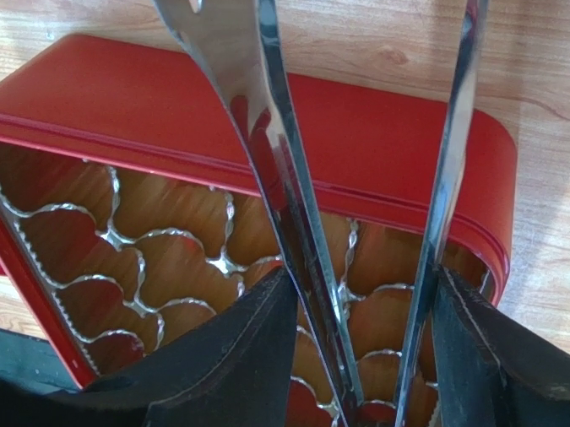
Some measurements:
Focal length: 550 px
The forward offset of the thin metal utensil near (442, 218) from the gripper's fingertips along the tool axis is 0.3 in.
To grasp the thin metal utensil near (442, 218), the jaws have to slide right.
